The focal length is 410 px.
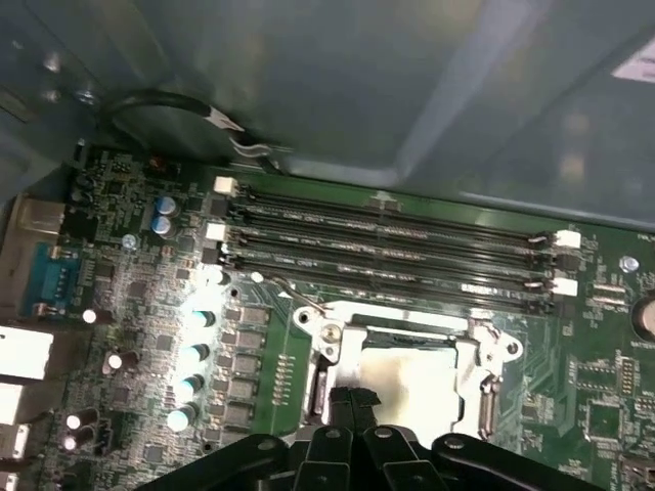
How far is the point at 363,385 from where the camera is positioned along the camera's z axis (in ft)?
0.558

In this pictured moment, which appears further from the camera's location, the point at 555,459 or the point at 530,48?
the point at 555,459

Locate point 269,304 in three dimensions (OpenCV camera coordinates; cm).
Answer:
(-2.4, 2.4, 18.0)

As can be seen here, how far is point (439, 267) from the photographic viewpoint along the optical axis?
0.600 ft

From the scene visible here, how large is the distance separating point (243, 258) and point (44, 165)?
0.261ft

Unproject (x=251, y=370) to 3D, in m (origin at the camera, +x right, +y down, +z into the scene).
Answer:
(-0.031, 0.051, 0.170)

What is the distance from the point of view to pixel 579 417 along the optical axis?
0.178 meters

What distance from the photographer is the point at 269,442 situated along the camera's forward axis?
103mm

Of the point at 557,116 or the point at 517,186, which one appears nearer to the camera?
the point at 557,116

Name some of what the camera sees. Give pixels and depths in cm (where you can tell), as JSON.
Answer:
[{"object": "thin wire locking lever", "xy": [306, 299]}, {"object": "cpu cover", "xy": [480, 358], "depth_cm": 17.4}]

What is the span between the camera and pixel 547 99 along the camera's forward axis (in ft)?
0.335

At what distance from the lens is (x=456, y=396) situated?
0.560 feet

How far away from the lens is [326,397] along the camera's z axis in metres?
0.170

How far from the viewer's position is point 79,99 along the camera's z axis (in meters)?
0.135

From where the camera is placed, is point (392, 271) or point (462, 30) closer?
point (462, 30)

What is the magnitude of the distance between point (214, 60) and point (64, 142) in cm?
6.4

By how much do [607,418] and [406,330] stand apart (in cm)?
9.9

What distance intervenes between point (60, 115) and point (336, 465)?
13.4cm
